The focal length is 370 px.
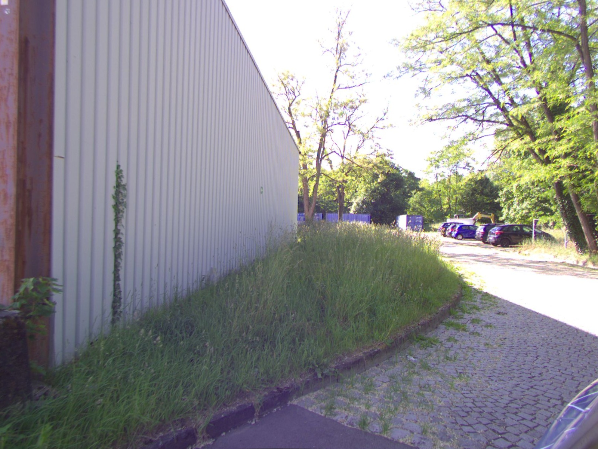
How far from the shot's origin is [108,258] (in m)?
3.77

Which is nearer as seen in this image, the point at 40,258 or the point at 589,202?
the point at 40,258

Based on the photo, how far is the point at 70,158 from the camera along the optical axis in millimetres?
3201

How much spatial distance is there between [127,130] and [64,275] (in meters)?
1.66

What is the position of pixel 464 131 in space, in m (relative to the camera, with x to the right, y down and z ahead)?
(10.42, -5.66, 23.95)

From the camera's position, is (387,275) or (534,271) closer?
(387,275)

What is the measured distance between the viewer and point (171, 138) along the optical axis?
5.00 m

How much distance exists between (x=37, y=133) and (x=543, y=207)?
171ft

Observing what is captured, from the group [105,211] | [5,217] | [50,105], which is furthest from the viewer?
[105,211]

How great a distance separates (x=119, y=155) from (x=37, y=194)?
1098 millimetres

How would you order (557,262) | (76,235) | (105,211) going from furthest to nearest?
1. (557,262)
2. (105,211)
3. (76,235)

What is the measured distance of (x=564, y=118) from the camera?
50.3 ft

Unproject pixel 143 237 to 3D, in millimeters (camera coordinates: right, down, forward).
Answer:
(-1876, 148, 4392)

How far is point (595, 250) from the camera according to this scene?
53.8ft

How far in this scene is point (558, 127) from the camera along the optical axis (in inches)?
657

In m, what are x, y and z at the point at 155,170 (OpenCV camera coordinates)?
(-1.84, -0.66, 4.66)

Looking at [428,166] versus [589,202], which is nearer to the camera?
[589,202]

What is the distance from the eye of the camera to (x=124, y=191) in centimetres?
398

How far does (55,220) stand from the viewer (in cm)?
303

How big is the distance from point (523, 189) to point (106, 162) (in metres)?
57.2

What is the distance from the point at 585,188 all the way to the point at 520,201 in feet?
118

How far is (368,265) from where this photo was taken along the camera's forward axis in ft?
21.4

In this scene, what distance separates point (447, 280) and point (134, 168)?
22.1 feet
